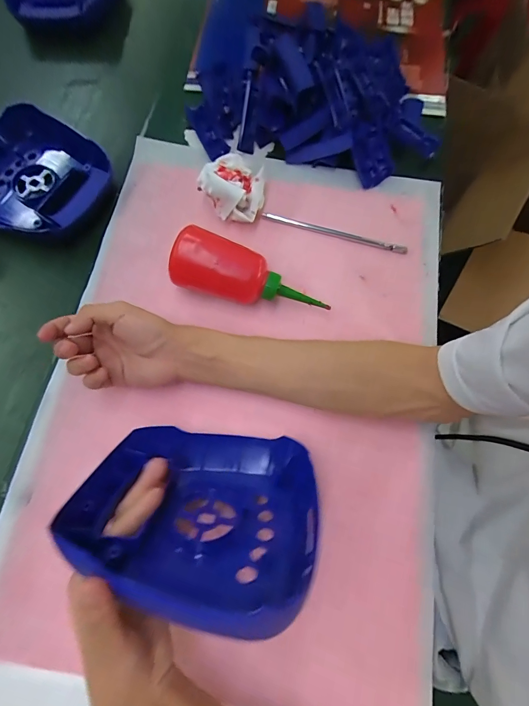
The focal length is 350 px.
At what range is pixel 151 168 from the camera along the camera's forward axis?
45.2cm

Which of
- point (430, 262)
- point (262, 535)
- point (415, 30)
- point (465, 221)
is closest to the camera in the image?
point (262, 535)

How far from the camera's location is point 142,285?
0.408 meters

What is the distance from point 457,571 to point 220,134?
58.1cm

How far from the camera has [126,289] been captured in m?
0.404

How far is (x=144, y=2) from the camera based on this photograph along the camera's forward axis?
58.8 centimetres

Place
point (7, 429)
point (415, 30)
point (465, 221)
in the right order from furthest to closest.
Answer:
1. point (465, 221)
2. point (415, 30)
3. point (7, 429)

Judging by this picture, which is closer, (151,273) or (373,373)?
(373,373)

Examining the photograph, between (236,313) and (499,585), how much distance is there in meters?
0.364

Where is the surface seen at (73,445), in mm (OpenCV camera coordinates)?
(-194, 94, 359)

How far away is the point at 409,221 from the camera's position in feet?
1.438

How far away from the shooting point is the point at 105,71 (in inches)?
21.13

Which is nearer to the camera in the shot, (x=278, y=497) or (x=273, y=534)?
(x=273, y=534)

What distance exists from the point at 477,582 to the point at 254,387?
0.959ft

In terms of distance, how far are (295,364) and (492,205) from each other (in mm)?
1296

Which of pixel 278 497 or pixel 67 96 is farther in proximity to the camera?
pixel 67 96

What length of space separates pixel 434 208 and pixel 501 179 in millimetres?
952

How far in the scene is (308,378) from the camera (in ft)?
1.085

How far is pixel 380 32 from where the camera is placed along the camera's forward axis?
55.6 centimetres

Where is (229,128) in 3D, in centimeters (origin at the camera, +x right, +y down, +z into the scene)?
(-4.7, -29.7, 46.3)

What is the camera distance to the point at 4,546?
0.316m

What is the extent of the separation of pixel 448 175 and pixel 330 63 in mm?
844

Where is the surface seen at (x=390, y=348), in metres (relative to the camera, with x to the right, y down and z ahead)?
(0.115, -0.004, 0.328)
